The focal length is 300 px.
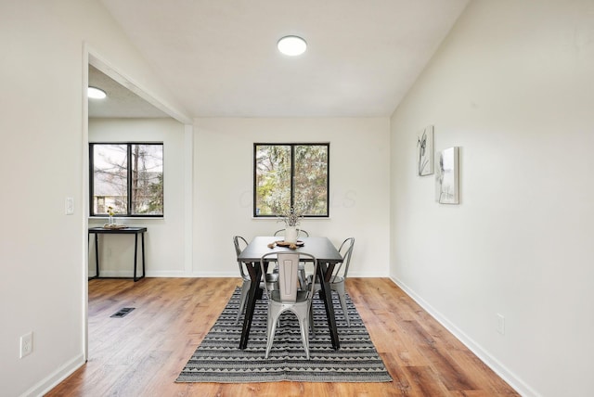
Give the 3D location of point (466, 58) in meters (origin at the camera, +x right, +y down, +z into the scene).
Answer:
(1.45, -1.20, 2.54)

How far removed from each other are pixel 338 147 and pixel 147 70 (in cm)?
272

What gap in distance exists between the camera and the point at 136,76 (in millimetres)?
2959

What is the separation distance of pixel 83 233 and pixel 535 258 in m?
3.05

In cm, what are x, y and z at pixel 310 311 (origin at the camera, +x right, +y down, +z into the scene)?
(12, 97, 256)

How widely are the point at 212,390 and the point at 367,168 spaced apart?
358 cm

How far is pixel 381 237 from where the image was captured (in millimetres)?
4617

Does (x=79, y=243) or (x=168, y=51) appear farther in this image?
(x=168, y=51)

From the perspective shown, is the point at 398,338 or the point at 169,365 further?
the point at 398,338

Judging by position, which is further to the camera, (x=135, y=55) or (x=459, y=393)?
(x=135, y=55)

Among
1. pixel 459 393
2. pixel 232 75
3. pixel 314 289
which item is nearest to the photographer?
pixel 459 393

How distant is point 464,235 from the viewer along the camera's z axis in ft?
8.32

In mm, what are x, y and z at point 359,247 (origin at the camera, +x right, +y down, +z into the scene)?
(971, 755, 4605)

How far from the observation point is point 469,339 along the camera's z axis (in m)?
2.43

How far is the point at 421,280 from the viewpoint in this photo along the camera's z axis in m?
3.41

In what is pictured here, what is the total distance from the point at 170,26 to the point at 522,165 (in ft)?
10.2

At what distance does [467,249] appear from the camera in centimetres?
249

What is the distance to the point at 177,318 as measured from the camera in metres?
3.02

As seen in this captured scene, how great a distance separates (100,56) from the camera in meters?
2.39

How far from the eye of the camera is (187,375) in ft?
6.70

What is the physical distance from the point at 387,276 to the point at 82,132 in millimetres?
4178

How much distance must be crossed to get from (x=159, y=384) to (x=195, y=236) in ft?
9.15

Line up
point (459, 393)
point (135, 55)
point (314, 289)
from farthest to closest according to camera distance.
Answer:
1. point (135, 55)
2. point (314, 289)
3. point (459, 393)
